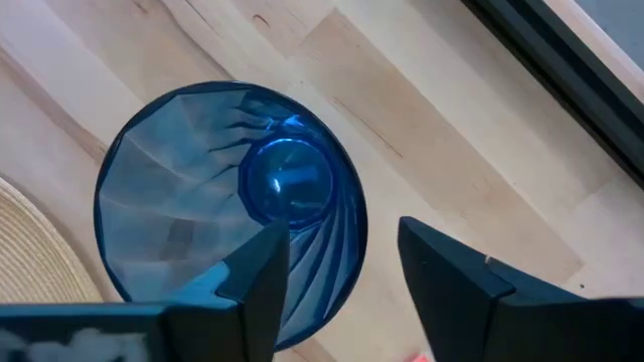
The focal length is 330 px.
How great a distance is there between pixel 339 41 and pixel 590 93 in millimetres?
141

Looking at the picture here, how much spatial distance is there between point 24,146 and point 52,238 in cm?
6.9

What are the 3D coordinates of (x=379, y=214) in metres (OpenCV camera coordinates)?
(0.038, 0.023, 0.211)

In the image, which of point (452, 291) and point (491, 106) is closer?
point (452, 291)

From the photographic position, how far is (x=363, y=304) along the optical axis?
219 millimetres

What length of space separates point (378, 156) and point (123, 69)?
0.179m

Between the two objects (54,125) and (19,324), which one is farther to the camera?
(54,125)

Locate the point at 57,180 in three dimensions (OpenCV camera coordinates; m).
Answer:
(-0.187, 0.001, 0.231)

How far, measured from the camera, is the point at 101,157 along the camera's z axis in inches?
8.91

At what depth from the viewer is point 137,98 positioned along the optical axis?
8.61 inches

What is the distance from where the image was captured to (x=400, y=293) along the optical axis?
0.706ft

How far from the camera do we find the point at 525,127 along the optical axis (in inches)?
7.71

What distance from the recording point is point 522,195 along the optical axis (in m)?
0.200

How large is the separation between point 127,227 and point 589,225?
24.6cm

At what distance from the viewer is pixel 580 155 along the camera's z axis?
0.194 meters

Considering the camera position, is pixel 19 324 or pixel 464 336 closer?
pixel 19 324

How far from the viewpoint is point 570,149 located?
7.66 inches
